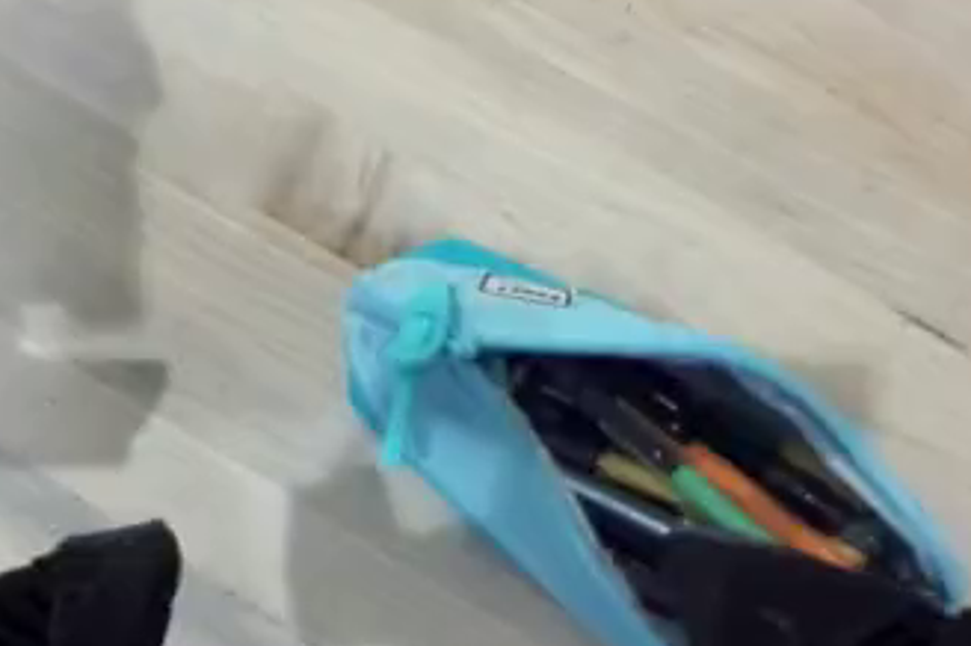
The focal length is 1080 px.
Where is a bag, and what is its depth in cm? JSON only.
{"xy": [481, 339], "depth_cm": 32.7}
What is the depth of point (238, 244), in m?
0.43
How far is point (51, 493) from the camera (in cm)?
43.9
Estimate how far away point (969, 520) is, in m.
0.41
